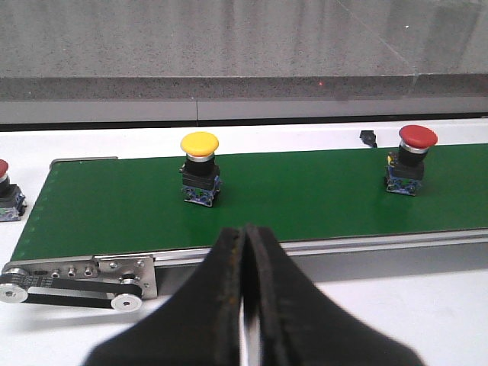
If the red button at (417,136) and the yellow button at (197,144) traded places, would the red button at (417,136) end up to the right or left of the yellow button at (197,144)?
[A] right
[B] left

B

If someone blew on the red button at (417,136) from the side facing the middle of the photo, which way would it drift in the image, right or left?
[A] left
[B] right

B

